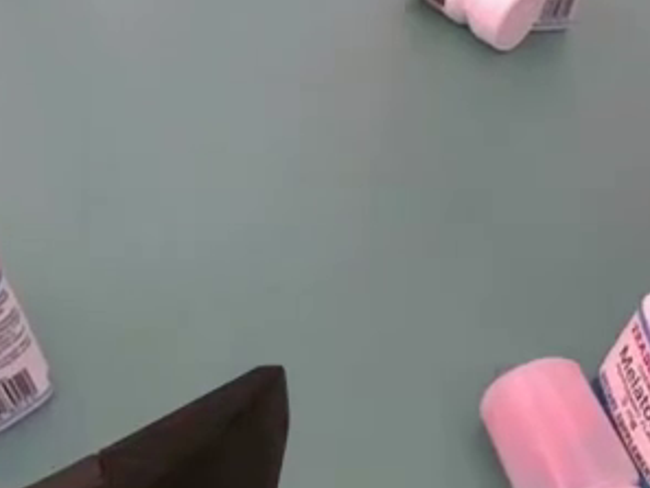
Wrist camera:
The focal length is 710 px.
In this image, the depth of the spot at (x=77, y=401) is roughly 220 mm.
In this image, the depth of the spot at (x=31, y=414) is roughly 217 mm.
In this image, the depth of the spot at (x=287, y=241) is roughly 265 mm.
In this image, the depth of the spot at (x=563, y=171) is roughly 300 mm.
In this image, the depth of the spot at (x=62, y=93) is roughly 313 mm.
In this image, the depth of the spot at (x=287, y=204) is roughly 278 mm.
